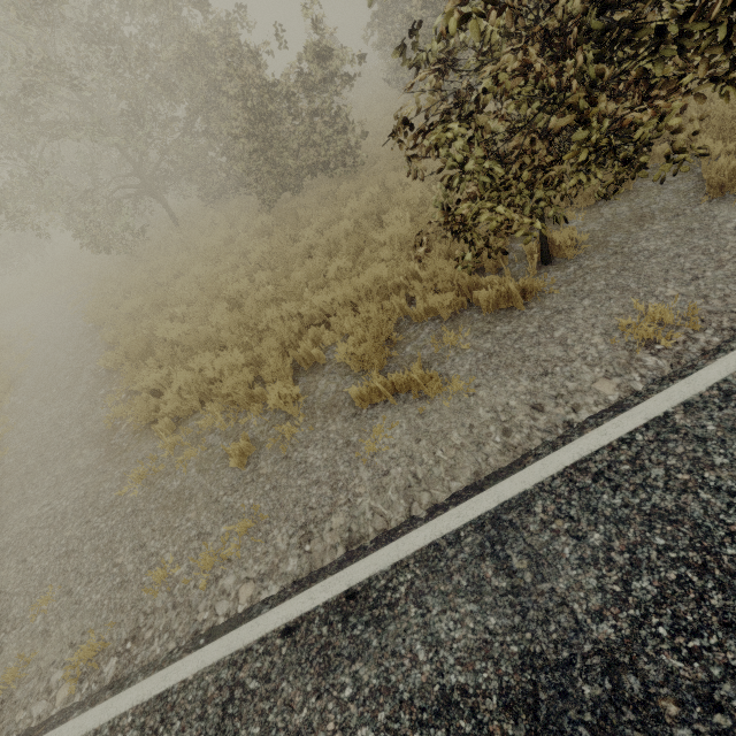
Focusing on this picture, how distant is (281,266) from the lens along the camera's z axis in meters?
8.70

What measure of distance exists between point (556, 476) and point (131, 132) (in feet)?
53.1

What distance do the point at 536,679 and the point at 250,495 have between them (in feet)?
10.7

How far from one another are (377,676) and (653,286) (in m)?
4.71

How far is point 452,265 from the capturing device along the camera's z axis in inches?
218

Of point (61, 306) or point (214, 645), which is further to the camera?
point (61, 306)

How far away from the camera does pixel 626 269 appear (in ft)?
14.9

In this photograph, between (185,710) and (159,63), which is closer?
(185,710)

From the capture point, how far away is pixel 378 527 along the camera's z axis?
135 inches

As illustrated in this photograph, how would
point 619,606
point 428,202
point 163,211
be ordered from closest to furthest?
1. point 619,606
2. point 428,202
3. point 163,211

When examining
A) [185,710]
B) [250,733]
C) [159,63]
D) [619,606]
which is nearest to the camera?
[619,606]

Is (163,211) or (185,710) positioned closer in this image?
(185,710)

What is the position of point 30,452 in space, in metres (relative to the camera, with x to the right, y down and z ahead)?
(-7.15, 1.79, 7.80)

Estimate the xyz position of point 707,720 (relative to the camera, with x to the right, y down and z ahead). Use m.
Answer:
(1.70, 1.77, 1.84)

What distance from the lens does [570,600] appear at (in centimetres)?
239

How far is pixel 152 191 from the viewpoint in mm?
15562

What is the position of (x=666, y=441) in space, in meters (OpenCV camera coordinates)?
(2.32, 0.57, 2.87)

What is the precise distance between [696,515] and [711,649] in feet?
2.53

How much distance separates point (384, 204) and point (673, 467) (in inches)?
319

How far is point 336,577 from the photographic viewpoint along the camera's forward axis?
314cm

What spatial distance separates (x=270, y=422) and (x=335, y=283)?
2935mm

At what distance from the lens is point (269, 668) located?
2.83 metres

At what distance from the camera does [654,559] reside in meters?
2.37
